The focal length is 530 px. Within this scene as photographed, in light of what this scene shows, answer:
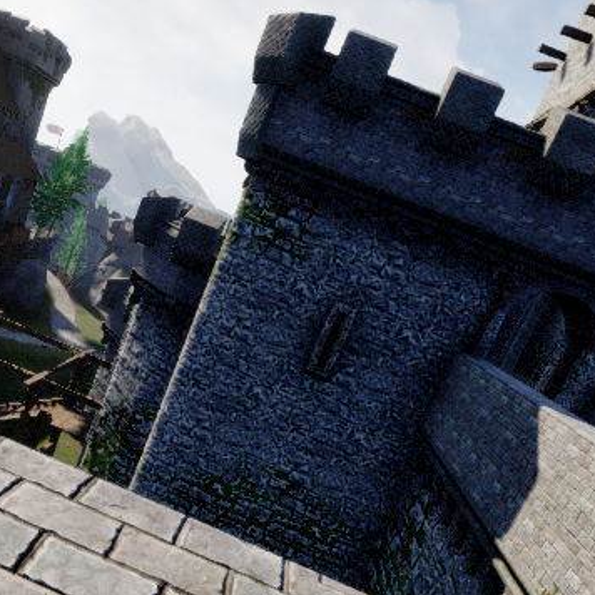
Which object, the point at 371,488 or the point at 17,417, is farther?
the point at 17,417

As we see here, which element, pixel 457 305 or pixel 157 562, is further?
pixel 457 305

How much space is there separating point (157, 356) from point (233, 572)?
20.4 metres

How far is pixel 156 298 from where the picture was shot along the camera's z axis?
840 inches

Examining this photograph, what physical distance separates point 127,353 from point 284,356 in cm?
919

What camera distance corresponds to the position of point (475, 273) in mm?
16574

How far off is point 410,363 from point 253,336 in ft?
16.0

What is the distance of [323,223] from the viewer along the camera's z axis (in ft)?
53.9

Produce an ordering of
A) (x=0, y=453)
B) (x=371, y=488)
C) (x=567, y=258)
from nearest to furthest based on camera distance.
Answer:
(x=0, y=453) < (x=567, y=258) < (x=371, y=488)

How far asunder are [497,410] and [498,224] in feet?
19.1

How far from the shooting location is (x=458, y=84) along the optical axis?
49.6ft

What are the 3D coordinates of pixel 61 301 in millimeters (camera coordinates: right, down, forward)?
(-30175, 584, 64905)

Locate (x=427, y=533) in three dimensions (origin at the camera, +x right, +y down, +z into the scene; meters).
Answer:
(3.34, 6.26, 14.14)

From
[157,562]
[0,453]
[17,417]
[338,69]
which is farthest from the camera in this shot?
[17,417]

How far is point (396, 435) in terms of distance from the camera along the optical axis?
670 inches

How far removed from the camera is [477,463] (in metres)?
12.2

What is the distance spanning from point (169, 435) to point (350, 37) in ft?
42.0

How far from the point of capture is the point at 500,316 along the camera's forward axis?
54.3 feet

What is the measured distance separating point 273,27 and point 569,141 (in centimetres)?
844

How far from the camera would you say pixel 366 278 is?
1657 centimetres

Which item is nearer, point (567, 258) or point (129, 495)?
point (129, 495)

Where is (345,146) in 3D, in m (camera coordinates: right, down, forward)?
(1.23, -4.19, 15.76)

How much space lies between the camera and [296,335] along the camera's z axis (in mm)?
16723
